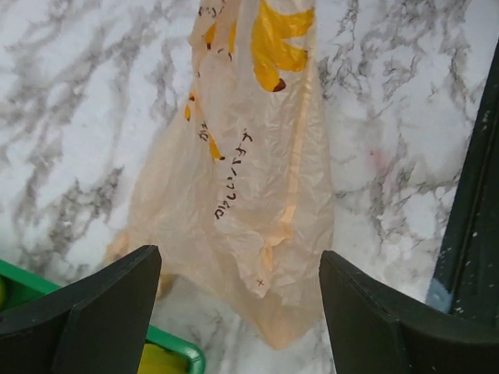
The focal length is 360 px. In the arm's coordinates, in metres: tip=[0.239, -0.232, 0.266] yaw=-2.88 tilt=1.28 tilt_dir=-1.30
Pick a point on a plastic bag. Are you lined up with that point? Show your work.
Plastic bag: at (233, 195)
Where the gripper would land if lowered vertically: (249, 299)
Error right in the image ≈ -0.009 m
Error up in the image ≈ 0.060 m
Image right, in the arm's axes = (cos(yaw), sin(yaw)) = (cos(-2.88), sin(-2.88)) = (-0.966, -0.259)
Image up, in the arm's axes = (-sin(yaw), cos(yaw)) = (0.259, -0.966)
Move = error right * image right + error up * image up = -0.009 * (-0.966, -0.259) + 0.060 * (0.259, -0.966) = (0.024, -0.056) m
Goal = tip + move = (0.239, -0.232) + (0.024, -0.056) = (0.263, -0.288) m
Distance to move = sqrt(0.024^2 + (-0.056)^2) = 0.061 m
Lined up (within 0.02 m)? 0.061 >= 0.02, so no
